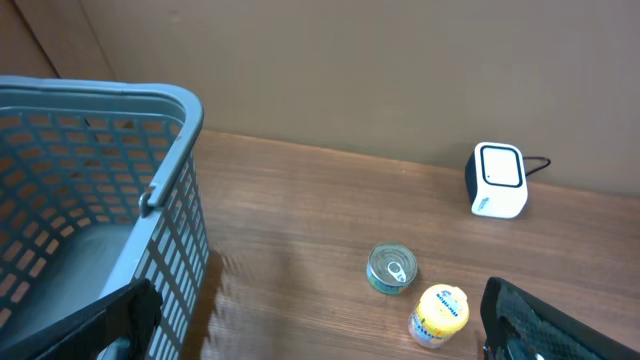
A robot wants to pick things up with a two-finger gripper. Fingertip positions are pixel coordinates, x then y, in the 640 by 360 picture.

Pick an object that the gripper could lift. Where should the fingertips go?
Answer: [[363, 259], [416, 283]]

